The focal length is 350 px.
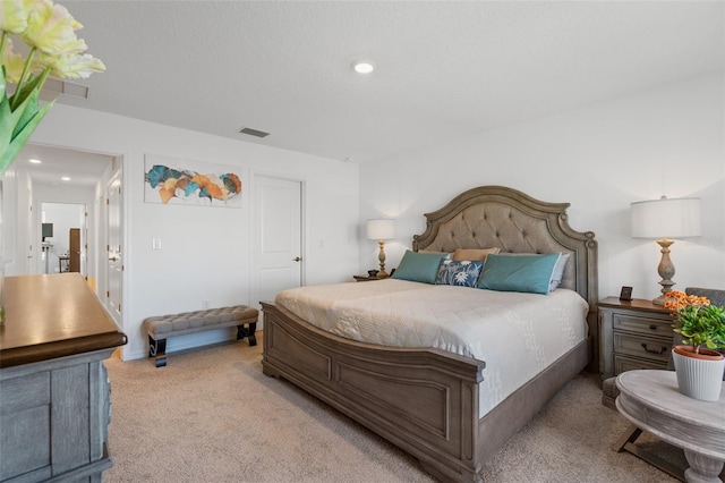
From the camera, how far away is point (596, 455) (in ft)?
6.11

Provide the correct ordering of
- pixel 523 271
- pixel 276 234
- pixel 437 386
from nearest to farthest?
pixel 437 386, pixel 523 271, pixel 276 234

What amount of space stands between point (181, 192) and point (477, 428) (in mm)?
3611

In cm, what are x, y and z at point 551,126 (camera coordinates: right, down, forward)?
(184, -112, 337)

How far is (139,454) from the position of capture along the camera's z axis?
191cm

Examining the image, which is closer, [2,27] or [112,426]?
[2,27]

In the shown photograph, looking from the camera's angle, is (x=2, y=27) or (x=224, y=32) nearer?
(x=2, y=27)

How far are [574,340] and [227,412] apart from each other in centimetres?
262

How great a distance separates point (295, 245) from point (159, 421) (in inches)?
111

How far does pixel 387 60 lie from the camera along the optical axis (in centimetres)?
237

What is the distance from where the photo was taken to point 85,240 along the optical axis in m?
8.55

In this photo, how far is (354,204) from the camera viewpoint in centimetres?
543

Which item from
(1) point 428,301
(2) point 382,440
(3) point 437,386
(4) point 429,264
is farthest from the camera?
(4) point 429,264

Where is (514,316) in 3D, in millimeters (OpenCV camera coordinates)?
(895, 443, 2031)

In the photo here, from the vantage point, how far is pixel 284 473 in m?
1.74

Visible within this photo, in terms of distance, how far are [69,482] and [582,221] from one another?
12.0 ft

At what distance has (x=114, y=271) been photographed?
13.5 ft

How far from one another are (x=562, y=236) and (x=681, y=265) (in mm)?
852

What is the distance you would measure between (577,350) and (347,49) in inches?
110

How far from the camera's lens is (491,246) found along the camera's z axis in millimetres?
3668

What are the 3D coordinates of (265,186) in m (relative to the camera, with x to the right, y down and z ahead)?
(-1.28, -0.73, 4.56)

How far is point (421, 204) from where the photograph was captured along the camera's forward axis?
14.9 feet
